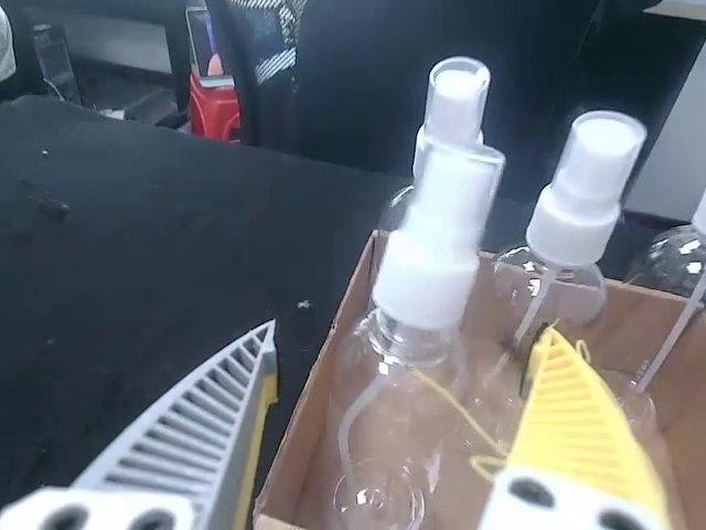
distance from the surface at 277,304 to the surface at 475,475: 13.7 cm.
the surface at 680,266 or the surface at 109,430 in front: The surface at 680,266.
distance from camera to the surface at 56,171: 39.0 cm.
